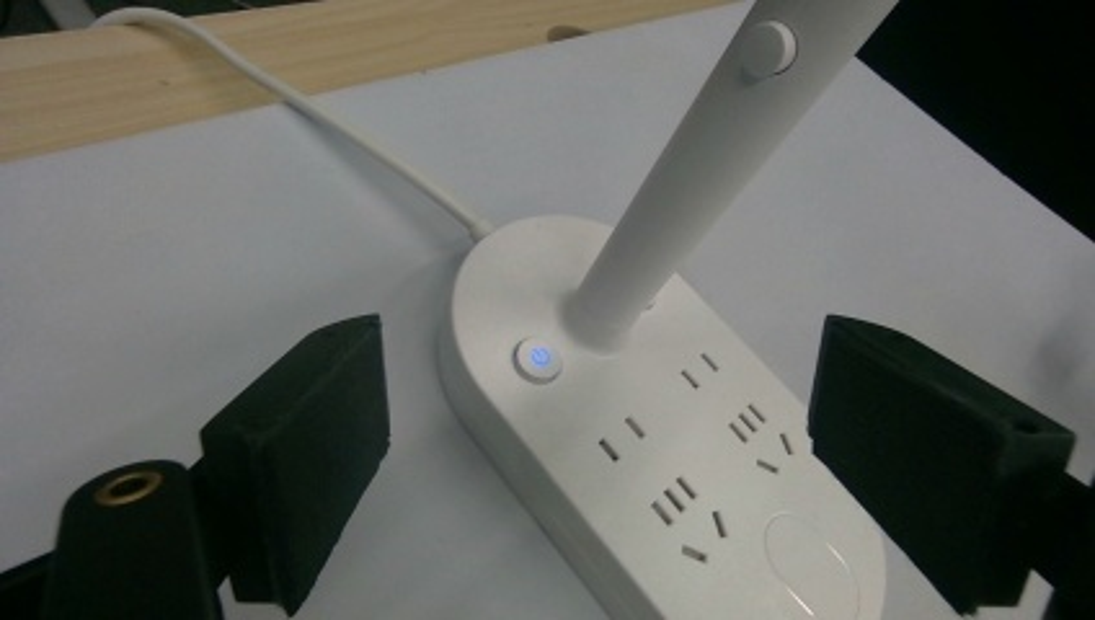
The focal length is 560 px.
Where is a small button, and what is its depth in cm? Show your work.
Position in the image: (538, 360)
Endpoints: (520, 344), (555, 379)
Apparent size = sqrt((555 - 520)^2 + (379 - 344)^2) = 49 px
Actual size ≈ 1.6 cm
Distance = focal length * actual size / apparent size = 560 * 1.6 / 49 = 18.3 cm
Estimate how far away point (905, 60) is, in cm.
56.8
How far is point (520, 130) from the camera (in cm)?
29.1
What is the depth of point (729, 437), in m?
0.19
